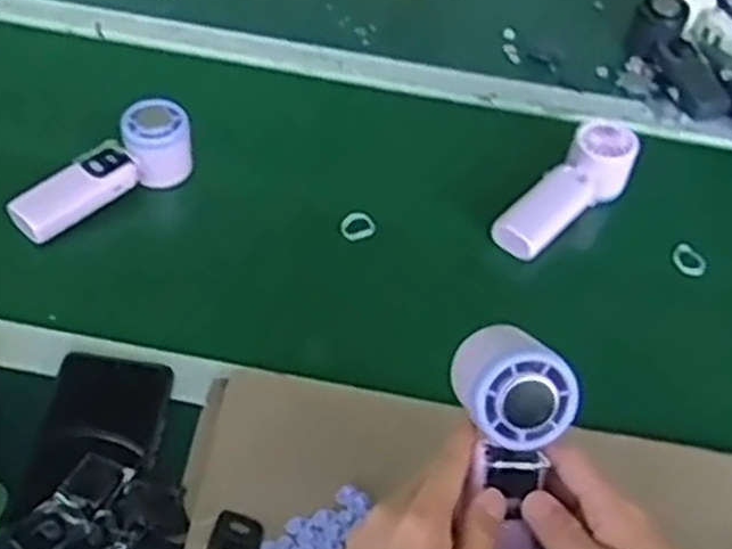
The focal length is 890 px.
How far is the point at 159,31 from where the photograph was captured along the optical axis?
0.931 metres

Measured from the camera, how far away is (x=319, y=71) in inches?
36.47

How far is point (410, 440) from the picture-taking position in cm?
62.8

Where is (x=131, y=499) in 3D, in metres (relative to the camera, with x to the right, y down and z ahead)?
(-0.143, 0.137, 0.523)

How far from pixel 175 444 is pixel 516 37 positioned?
0.645 metres

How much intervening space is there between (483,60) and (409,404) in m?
0.487

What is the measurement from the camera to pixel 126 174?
727 millimetres

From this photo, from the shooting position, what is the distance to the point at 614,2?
3.685ft

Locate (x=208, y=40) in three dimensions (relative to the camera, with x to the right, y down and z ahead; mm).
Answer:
(-168, -246, 941)

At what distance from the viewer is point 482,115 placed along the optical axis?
917mm

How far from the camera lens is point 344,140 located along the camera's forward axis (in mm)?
844

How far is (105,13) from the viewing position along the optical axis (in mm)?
932

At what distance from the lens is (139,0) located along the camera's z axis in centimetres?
96.8

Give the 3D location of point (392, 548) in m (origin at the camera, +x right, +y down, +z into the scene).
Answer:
(0.013, 0.139, 0.443)

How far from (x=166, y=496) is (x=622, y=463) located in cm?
31.0
